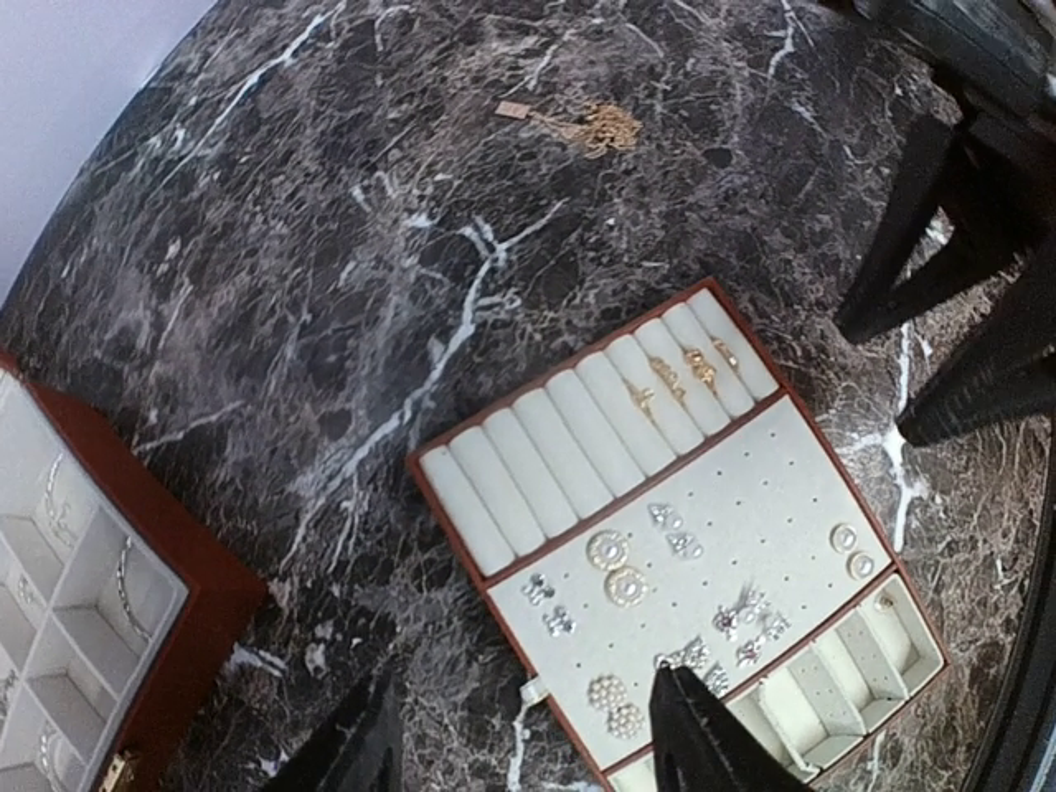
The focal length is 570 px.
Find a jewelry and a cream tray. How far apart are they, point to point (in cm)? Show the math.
Jewelry: at (606, 548), depth: about 20.7 cm
Cream tray: at (650, 507), depth: about 21.2 cm
Offset across the image: about 2.3 cm
Depth offset = 21.2 - 20.7 = 0.5 cm
Total distance = sqrt(offset across the image^2 + depth offset^2) = sqrt(2.3^2 + 0.5^2) = 2.4 cm
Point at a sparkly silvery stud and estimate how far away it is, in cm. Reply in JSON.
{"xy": [845, 537], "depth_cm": 19.9}
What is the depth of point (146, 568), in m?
0.244
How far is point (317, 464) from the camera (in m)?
0.256
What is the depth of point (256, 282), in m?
0.288
